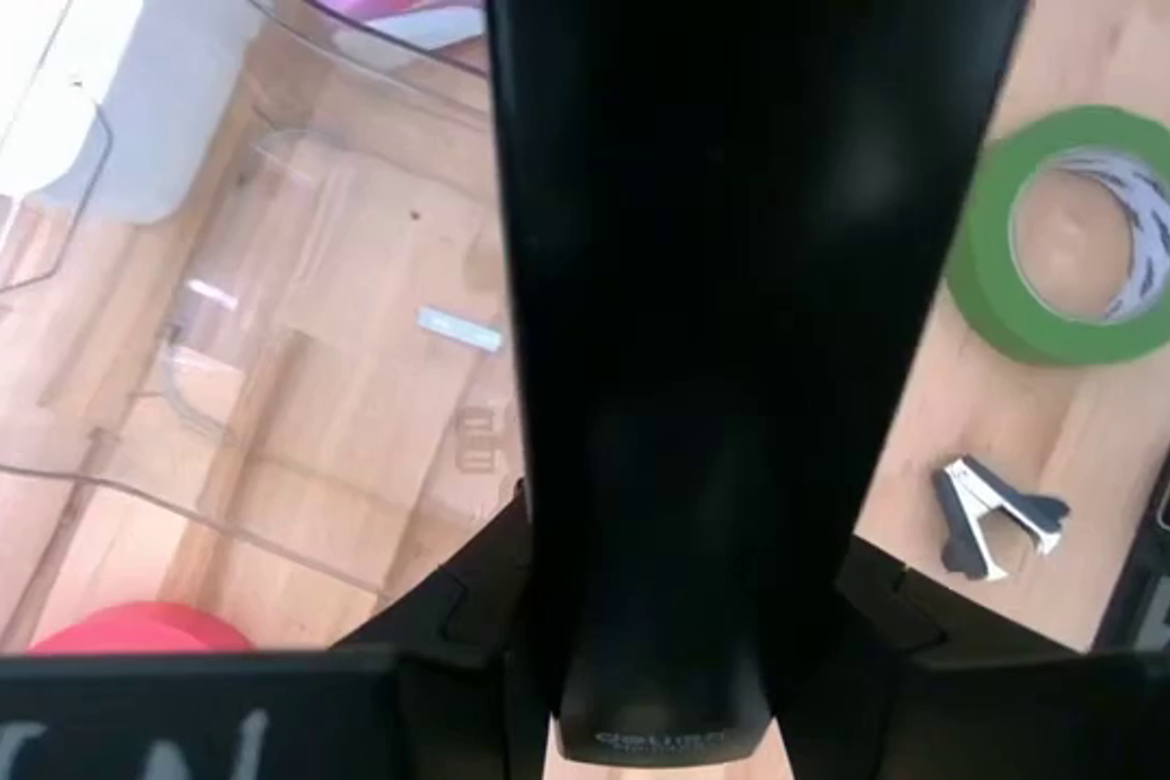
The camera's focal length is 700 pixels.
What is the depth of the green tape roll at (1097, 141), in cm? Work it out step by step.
Actual size ≈ 12.3 cm
Edges: (1048, 363), (1131, 116)
Apparent size = √((1131 − 1048)² + (363 − 116)²) = 261 px
Distance = focal length × actual size / apparent size = 700 × 12.3 / 261 = 33.0 cm
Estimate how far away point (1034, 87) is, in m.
0.34
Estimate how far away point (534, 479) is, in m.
0.07
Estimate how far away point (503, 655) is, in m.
0.06
